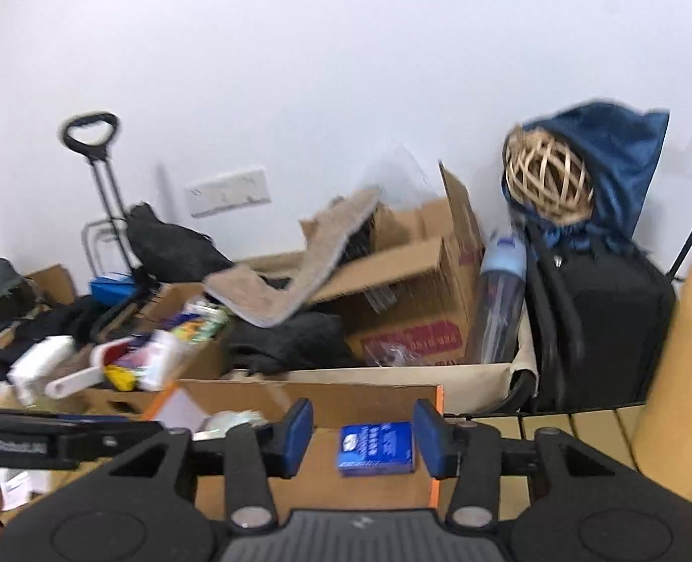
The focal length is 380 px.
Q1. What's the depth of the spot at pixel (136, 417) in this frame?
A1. Approximately 18 inches.

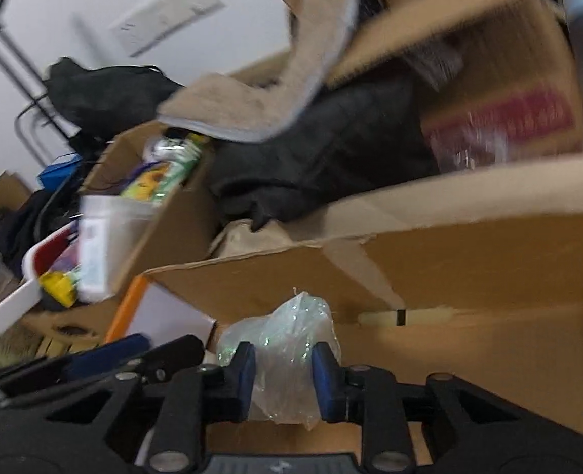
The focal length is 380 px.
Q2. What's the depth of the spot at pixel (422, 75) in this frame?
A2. Approximately 12 inches.

